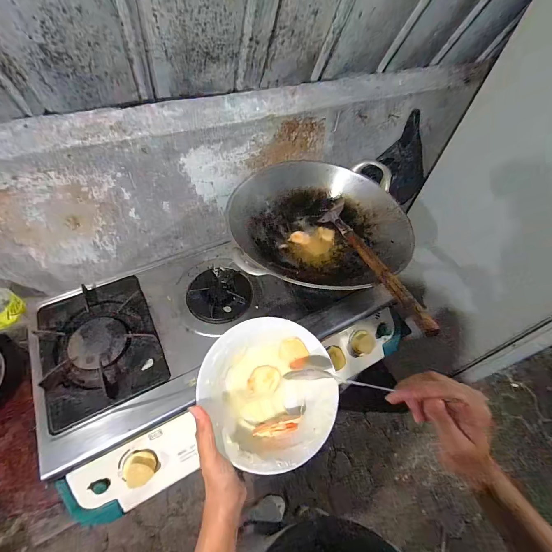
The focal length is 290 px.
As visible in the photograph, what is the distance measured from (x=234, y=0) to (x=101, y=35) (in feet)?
0.70

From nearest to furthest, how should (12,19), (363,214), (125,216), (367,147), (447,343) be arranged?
(12,19) → (125,216) → (363,214) → (367,147) → (447,343)

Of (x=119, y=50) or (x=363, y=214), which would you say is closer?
(x=119, y=50)

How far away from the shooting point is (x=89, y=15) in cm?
41.8

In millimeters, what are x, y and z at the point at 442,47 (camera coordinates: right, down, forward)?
(470, -644, 824)

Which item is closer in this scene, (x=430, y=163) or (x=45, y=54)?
(x=45, y=54)

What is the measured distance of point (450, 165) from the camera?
0.85 metres

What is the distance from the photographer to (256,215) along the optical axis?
0.68 meters

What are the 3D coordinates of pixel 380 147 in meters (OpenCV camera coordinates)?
(0.302, -0.373, 0.847)

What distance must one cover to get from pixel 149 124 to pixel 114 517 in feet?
2.27

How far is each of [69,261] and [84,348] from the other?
0.773ft

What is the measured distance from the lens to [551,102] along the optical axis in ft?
1.95

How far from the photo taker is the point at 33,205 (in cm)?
53.2

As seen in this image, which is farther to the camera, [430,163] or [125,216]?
[430,163]

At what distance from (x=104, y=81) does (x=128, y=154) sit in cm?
12.6

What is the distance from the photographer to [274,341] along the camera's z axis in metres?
0.38

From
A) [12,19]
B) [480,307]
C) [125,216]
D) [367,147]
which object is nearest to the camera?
[12,19]

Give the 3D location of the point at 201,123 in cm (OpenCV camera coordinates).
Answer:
(-14.3, -29.3, 56.0)

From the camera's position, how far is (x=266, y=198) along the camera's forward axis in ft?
2.30

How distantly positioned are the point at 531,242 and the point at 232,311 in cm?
76.8

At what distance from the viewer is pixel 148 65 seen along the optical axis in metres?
0.54

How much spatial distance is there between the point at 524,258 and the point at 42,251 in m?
1.16

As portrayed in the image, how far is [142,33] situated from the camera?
0.48 metres
